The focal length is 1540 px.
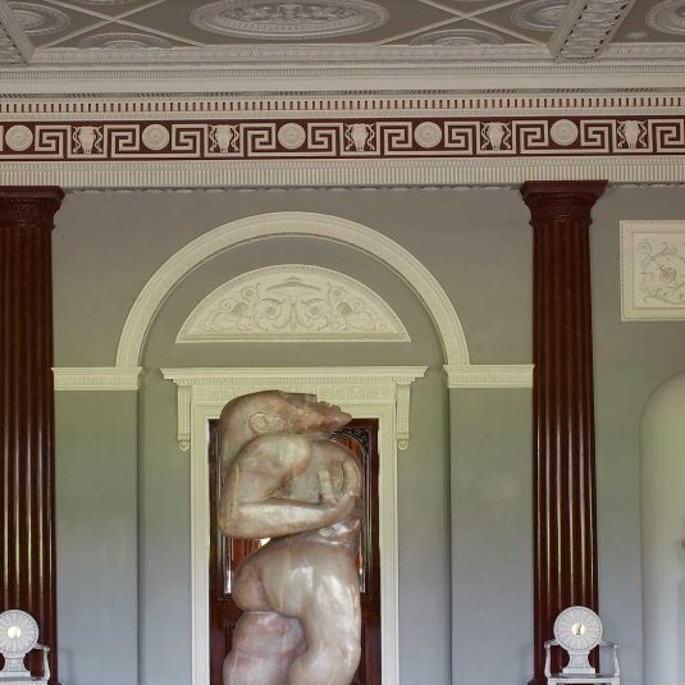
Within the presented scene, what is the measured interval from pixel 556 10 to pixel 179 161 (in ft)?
10.9

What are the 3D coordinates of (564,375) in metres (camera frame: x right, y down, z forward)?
(1.78, 0.27, 12.48)

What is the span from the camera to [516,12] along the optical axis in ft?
36.5

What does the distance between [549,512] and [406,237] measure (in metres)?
2.51

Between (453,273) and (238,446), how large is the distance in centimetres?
463

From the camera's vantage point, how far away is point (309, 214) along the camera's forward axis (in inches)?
498

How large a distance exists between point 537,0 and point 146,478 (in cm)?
502

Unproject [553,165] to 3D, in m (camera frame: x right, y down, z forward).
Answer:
(1.71, -1.43, 12.52)

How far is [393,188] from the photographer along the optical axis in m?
12.7

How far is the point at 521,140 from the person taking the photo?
41.2 ft

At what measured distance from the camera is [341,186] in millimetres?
12551

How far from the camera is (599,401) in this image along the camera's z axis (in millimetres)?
12668

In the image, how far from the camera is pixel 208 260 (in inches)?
503

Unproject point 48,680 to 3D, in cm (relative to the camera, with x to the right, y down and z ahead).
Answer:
(-227, 260, 1194)

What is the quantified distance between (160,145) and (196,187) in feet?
1.48

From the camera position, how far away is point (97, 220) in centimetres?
1269

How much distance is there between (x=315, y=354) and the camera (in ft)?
42.0

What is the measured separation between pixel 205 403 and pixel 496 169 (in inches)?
121
